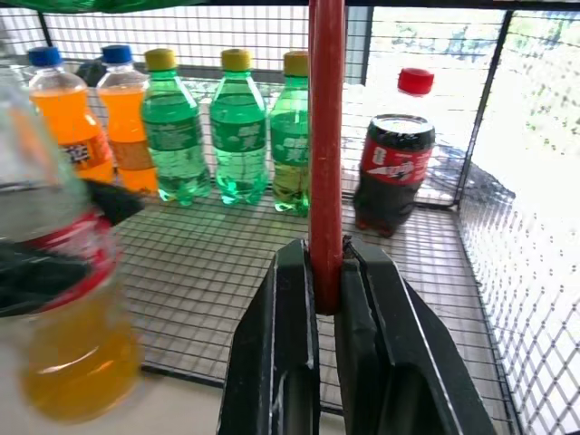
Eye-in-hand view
Taking depth into account, the spot at (321, 130) and the spot at (206, 263) are 267 millimetres apart.
Between the spot at (239, 125) and the spot at (233, 347), the nearer to the camera turns out to be the spot at (233, 347).
As for the spot at (206, 263) and the spot at (390, 289), the farther away is the spot at (206, 263).
In this image, the depth of the spot at (418, 300) is roughly 69 millimetres.
